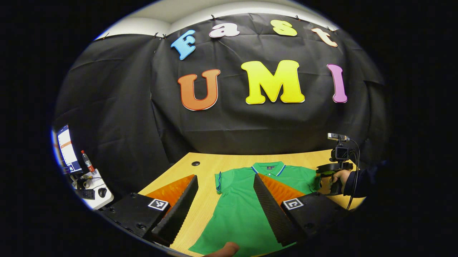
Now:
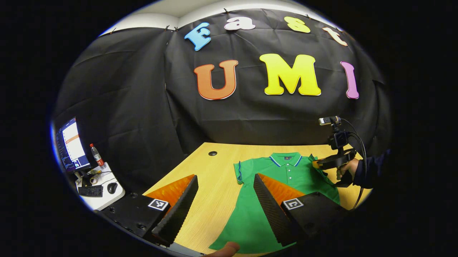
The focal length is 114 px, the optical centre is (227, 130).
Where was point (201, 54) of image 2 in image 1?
[186, 64]
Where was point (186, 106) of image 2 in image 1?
[170, 117]
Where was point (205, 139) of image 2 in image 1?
[189, 149]
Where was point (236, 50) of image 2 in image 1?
[219, 58]
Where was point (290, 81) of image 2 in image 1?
[272, 89]
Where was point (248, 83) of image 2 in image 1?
[230, 93]
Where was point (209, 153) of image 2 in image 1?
[192, 163]
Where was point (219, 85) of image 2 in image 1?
[201, 96]
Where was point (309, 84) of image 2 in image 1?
[292, 91]
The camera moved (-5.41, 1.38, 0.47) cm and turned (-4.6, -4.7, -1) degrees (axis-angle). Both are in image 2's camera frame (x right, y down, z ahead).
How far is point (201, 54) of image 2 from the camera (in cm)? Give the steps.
In image 1: (186, 64)
Lens distortion: too large to triangulate
Depth by eye ≈ 64.7 cm
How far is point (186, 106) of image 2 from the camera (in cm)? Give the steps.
In image 1: (170, 117)
Lens distortion: too large to triangulate
Depth by eye ≈ 77.7 cm
